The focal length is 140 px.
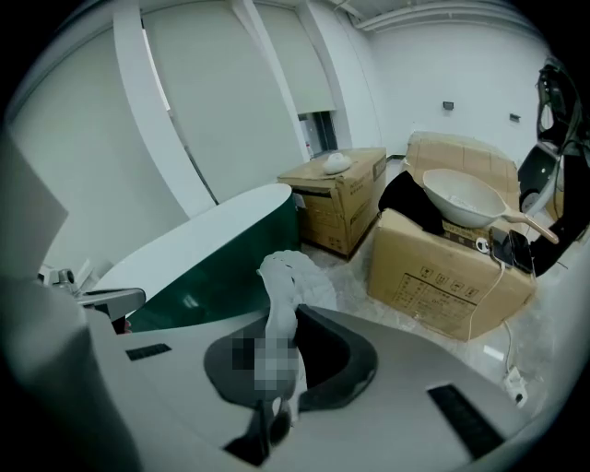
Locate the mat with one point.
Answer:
(283, 294)

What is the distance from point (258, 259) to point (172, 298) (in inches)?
13.04

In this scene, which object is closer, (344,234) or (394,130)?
(344,234)

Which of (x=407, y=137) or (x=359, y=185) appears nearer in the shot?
(x=359, y=185)

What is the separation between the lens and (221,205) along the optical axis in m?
0.861

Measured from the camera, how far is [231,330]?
65 mm

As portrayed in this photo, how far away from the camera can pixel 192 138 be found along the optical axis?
25.65 inches

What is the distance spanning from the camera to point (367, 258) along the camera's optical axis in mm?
826

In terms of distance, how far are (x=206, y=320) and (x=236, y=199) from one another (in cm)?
73.8

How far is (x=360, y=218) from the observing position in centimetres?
77.8

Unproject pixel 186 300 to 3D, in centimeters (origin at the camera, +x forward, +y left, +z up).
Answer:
(35.4, 34.9, -20.1)

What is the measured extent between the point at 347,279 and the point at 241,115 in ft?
4.264

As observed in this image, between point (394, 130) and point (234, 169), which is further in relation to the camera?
point (394, 130)

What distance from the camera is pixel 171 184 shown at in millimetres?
665

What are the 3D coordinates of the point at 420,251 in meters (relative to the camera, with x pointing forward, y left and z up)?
(0.308, -0.342, -0.037)

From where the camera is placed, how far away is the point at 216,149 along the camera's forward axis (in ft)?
2.514

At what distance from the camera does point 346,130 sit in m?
1.382

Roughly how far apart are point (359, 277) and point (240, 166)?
3.553 ft
